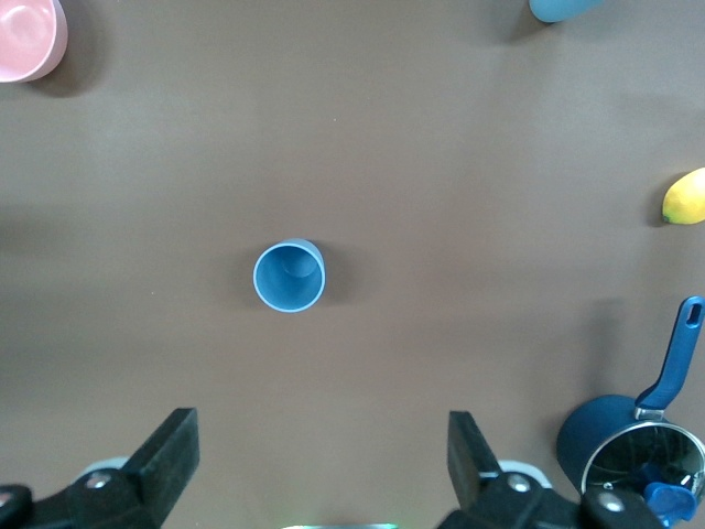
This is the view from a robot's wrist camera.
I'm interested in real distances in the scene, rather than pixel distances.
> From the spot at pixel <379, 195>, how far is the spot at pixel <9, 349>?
approximately 21.8 inches
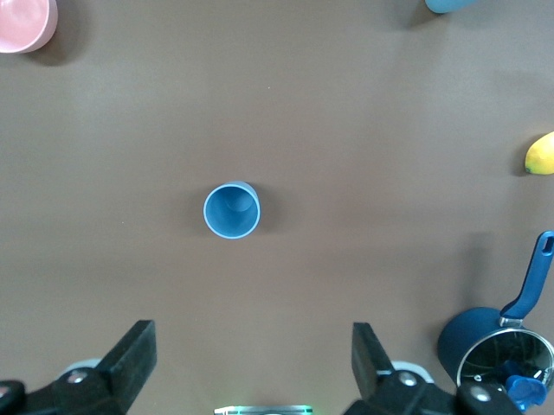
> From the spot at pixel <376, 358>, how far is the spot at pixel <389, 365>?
approximately 0.2 inches
